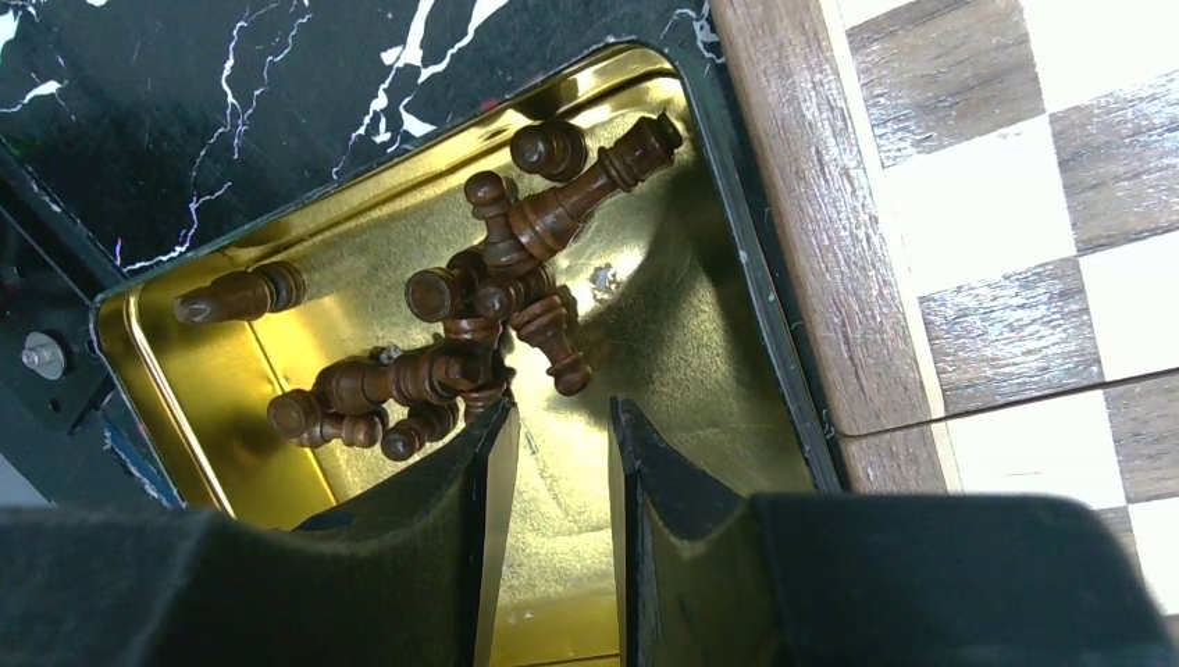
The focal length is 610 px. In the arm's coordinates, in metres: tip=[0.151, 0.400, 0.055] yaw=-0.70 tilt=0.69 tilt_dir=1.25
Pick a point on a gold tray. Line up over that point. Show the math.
Gold tray: pixel (648, 267)
Spot straight below the gripper: (581, 387)
Gap right in the picture: about 0.015 m
Gap up in the picture: about 0.032 m
Picture right, in the arm's axes = (cos(yaw), sin(yaw)) = (cos(-0.70), sin(-0.70)) = (0.765, -0.644)
Picture up, in the arm's axes = (-sin(yaw), cos(yaw)) = (0.644, 0.765)
Move = gap right * picture right + gap up * picture up = 0.015 * (0.765, -0.644) + 0.032 * (0.644, 0.765) = (0.032, 0.015) m
Target = tip + move = (0.151, 0.400) + (0.032, 0.015) = (0.183, 0.415) m
Distance to move = sqrt(0.032^2 + 0.015^2) = 0.035 m
Lined up before moving (within 0.02 m)? 0.035 >= 0.02, so no
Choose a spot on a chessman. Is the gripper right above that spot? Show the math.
Chessman: pixel (484, 292)
Spot straight below the gripper: (581, 387)
Gap right in the picture: about -0.023 m
Gap up in the picture: about 0.028 m
Picture right, in the arm's axes = (cos(yaw), sin(yaw)) = (cos(-0.70), sin(-0.70)) = (0.765, -0.644)
Picture up, in the arm's axes = (-sin(yaw), cos(yaw)) = (0.644, 0.765)
Move = gap right * picture right + gap up * picture up = -0.023 * (0.765, -0.644) + 0.028 * (0.644, 0.765) = (0.000, 0.036) m
Target = tip + move = (0.151, 0.400) + (0.000, 0.036) = (0.151, 0.436) m
Distance to move = sqrt(0.000^2 + 0.036^2) = 0.036 m
Lined up (within 0.02 m)? 0.036 >= 0.02, so no
